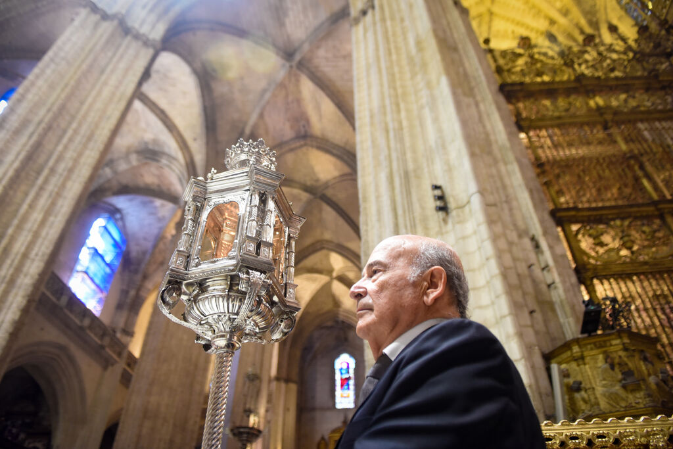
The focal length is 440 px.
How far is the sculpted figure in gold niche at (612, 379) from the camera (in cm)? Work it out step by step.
Edge pixels: (608, 354), (614, 411)
Physical size ~ 35.0 cm
Size in pixels = sqrt((614 - 608)**2 + (411 - 354)**2) = 57 px
Distance from the camera = focal length * physical size / size in pixels = 440 * 35.0 / 57 = 270.2 cm
